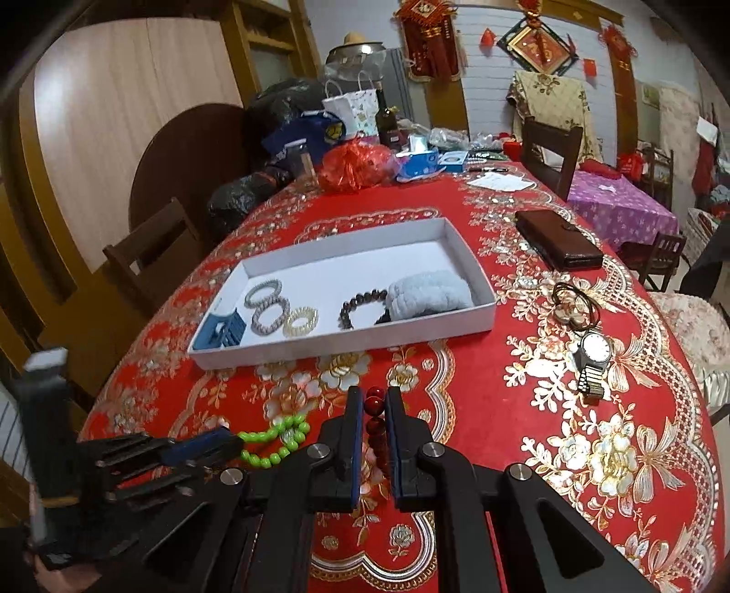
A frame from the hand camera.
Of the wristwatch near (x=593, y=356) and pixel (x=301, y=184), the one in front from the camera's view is the wristwatch near (x=593, y=356).
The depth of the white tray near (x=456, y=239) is 350 mm.
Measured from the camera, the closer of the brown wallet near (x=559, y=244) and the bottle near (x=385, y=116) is the brown wallet.
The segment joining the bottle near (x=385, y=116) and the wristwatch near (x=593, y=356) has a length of 986 mm.
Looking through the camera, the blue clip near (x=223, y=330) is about 299 mm away.
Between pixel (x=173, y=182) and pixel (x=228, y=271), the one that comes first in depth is pixel (x=228, y=271).
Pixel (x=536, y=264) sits 318 mm from the camera.
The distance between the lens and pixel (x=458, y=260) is 349 mm.
